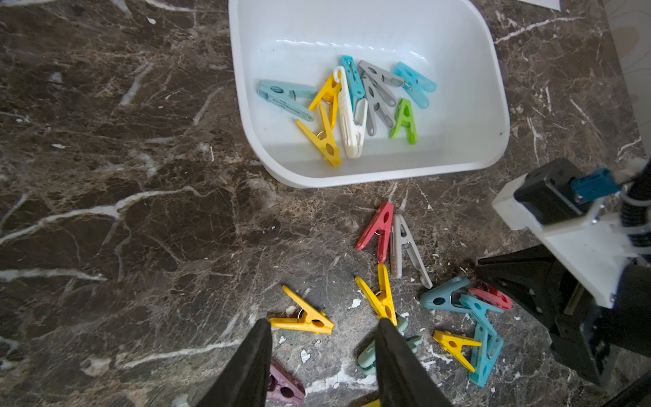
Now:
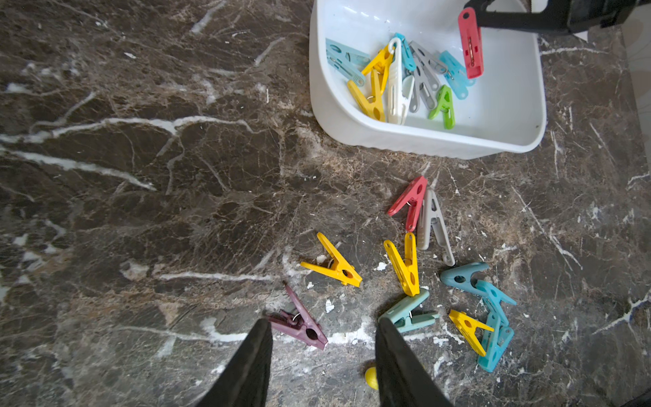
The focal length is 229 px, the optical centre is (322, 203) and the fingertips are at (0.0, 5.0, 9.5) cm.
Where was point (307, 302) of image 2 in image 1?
[281, 357]
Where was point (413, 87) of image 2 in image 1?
[366, 111]
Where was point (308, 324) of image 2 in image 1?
[282, 383]
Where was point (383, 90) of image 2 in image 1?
[335, 121]
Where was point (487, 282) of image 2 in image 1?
[470, 296]
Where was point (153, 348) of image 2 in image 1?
out of view
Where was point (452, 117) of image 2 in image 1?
[414, 131]
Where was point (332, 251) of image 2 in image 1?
[299, 303]
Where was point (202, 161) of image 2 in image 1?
[151, 238]
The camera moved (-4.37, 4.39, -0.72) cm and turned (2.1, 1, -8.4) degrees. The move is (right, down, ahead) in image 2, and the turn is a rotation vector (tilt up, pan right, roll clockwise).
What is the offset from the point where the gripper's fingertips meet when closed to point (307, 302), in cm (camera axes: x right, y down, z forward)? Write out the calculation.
Match in image 1: (281, 357)
Lens distortion: small
With the camera's turn undone = (281, 357) rotated by (-2.1, -1, 8.4) degrees = (252, 362)
Parallax in y = 362 - 302 = 60 px
Pixels from centre = 362 - 203 = 159 px
Depth = (focal length * move down - pixels from centre * move ahead) / parallax = (229 * 4.39 - 159 * (-0.72)) / 60 = (1005.31 - (-114.48)) / 60 = 1119.79 / 60 = 18.7 cm
Right of the camera ~ -1.2 cm
Down from the camera ~ 7.6 cm
From the fingertips = (right, down, depth) - fingertips = (-1.2, 7.6, 18.7) - (0.0, 5.0, 9.5) = (-1.2, 2.6, 9.2) cm
Between the fingers? no
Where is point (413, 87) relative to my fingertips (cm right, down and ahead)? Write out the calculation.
Match in image 1: (366, 111)
Lens distortion: small
With the camera's turn undone = (366, 111) rotated by (-2.1, -1, 8.4) degrees = (373, 128)
Parallax in y = 128 - 87 = 41 px
Pixels from centre = 128 - 203 = -75 px
Depth = (focal length * move down - pixels from centre * move ahead) / parallax = (229 * 4.39 - (-75) * (-0.72)) / 41 = (1005.31 - 54) / 41 = 951.31 / 41 = 23.2 cm
Right of the camera ~ 9.3 cm
Down from the camera ~ -11.1 cm
From the fingertips = (right, down, depth) - fingertips = (9.3, -11.1, 23.2) - (0.0, 5.0, 9.5) = (9.3, -16.1, 13.7) cm
Between the fingers? no
